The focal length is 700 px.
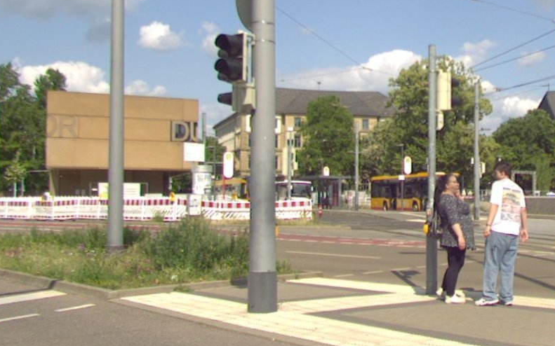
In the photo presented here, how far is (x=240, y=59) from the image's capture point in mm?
8150

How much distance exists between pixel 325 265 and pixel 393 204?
40284mm

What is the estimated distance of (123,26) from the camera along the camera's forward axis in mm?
14360

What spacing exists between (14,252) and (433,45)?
8553 mm

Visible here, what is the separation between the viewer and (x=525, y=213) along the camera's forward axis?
8619 millimetres

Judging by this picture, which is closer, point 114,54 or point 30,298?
point 30,298

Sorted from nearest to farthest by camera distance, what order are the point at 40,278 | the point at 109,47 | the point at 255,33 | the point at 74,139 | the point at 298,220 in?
the point at 255,33, the point at 40,278, the point at 109,47, the point at 298,220, the point at 74,139

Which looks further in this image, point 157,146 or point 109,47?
point 157,146

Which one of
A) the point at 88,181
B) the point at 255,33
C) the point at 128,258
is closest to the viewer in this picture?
the point at 255,33

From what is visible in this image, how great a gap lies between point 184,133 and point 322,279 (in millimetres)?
37871

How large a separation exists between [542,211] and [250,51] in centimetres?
4672

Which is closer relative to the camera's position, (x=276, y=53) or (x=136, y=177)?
(x=276, y=53)

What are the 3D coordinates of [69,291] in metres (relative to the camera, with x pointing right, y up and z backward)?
(-2.80, -1.59, -10.43)

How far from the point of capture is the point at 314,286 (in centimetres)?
1095

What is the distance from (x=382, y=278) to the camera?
40.8 ft

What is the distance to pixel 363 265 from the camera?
579 inches

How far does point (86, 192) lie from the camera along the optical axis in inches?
2019

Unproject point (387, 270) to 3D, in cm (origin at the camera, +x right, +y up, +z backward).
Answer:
(216, -187, -1364)

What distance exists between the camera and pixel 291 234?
25.6 meters

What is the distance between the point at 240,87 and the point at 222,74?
288 millimetres

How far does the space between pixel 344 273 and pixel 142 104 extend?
37.3 meters

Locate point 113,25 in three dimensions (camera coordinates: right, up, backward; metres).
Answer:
(-3.02, 2.72, -14.20)

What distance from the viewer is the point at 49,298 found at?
1024cm
